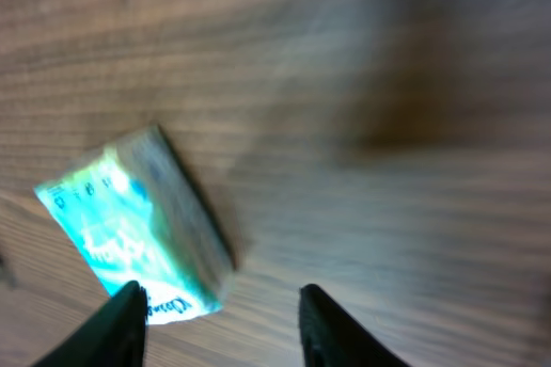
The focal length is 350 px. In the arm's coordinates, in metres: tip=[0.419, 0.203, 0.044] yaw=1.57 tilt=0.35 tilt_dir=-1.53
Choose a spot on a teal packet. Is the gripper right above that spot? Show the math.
Teal packet: pixel (124, 206)
Spot straight below the gripper: (273, 217)
Offset right in the picture ≈ -0.046 m
Offset up in the picture ≈ 0.010 m
Picture right, in the arm's axes = (cos(yaw), sin(yaw)) = (cos(1.57), sin(1.57)) = (0.001, 1.000)
Picture up, in the arm's axes = (-sin(yaw), cos(yaw)) = (-1.000, 0.001)
Move = offset right * picture right + offset up * picture up = -0.046 * (0.001, 1.000) + 0.010 * (-1.000, 0.001) = (-0.010, -0.046) m
New position = tip + move = (0.419, 0.203) + (-0.010, -0.046) = (0.409, 0.157) m
Distance to move = sqrt((-0.010)^2 + (-0.046)^2) = 0.047 m
Lined up (within 0.02 m)? 0.047 >= 0.02, so no
